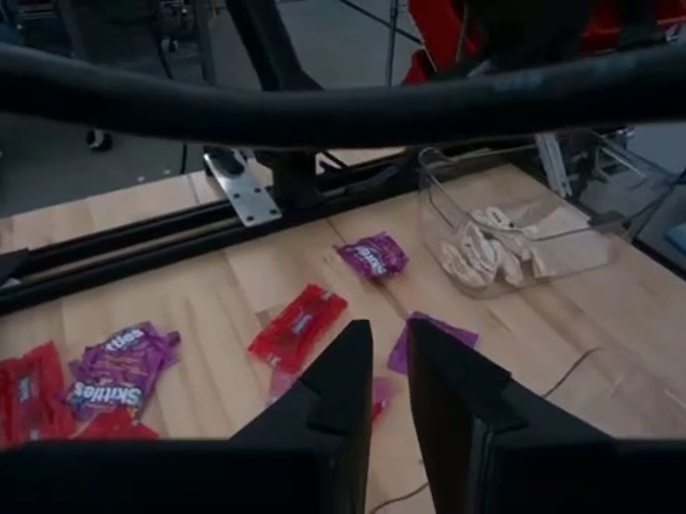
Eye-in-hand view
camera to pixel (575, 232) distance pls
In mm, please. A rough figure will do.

Pixel (575, 232) sits about 599 mm away.

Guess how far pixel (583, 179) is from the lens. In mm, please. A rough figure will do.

It's 666 mm away.

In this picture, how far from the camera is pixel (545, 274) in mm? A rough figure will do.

Depth: 537 mm.

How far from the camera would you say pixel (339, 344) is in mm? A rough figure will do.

Around 90 mm.

